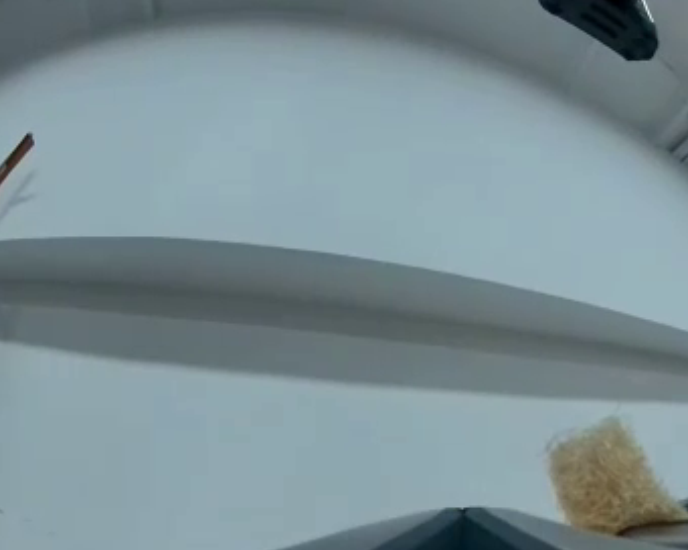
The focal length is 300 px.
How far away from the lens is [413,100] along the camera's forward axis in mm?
781

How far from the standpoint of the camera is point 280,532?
36.6 cm

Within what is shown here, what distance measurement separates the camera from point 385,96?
0.778 meters

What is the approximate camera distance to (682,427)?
14.32 inches

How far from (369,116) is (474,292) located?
1.594 feet

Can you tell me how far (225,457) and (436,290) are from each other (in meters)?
0.428

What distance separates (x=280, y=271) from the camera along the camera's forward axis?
0.514 m

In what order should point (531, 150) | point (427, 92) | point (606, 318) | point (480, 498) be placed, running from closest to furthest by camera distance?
point (480, 498)
point (606, 318)
point (531, 150)
point (427, 92)

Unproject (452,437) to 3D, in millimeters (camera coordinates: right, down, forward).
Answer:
(166, 264, 426)

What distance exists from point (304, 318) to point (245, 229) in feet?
0.586

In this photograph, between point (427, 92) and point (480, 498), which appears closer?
point (480, 498)

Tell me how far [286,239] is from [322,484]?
1.211 feet

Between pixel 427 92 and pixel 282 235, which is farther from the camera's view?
pixel 427 92

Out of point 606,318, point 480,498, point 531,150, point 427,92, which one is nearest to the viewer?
point 480,498

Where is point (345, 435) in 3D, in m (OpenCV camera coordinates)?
(-0.010, 0.247, 0.443)

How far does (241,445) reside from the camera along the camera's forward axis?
44.2 centimetres

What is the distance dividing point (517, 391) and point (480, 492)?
19.9 cm

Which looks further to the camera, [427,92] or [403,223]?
[427,92]

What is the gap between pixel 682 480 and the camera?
29.1 centimetres

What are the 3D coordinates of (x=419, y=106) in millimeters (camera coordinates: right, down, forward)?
(168, -442, 761)

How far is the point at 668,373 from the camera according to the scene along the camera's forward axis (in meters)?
0.450

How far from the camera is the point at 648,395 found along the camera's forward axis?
16.71 inches

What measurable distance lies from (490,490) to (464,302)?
32.9 centimetres
